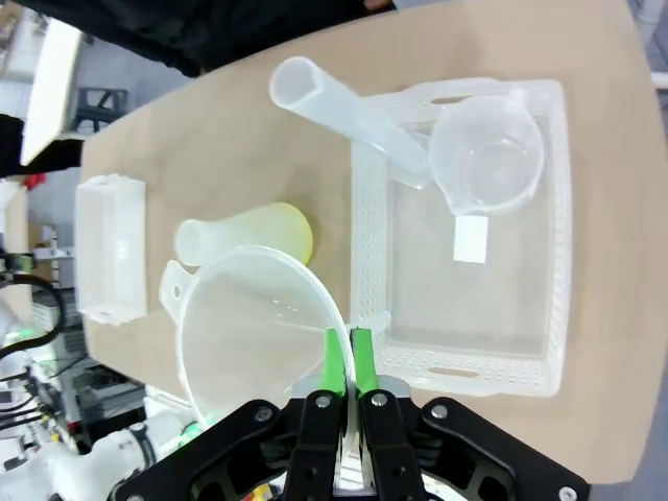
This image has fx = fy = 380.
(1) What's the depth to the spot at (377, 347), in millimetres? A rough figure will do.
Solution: 449 mm.
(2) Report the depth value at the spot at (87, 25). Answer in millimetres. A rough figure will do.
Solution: 476 mm.
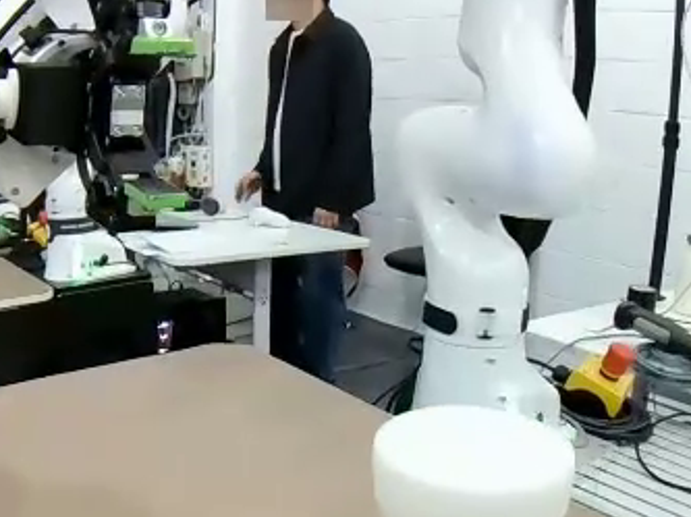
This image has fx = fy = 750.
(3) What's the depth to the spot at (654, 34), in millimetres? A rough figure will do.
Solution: 2546 mm.
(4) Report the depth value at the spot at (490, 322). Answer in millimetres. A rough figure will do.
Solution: 760 mm.
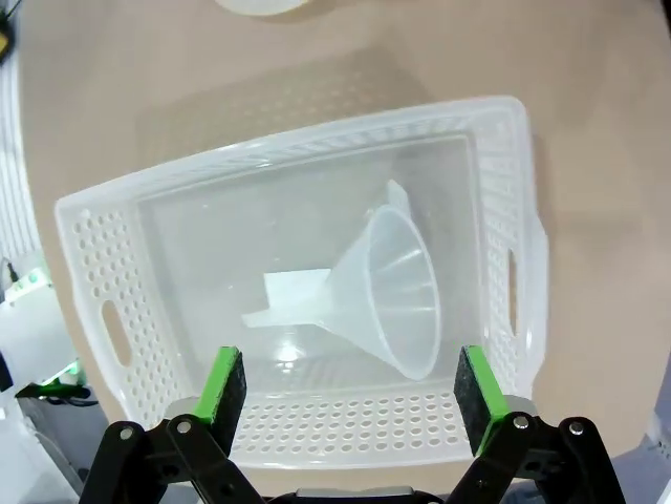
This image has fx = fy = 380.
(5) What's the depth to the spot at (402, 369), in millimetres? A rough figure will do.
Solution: 286 mm.
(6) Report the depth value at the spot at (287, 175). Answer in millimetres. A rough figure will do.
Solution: 256 mm.
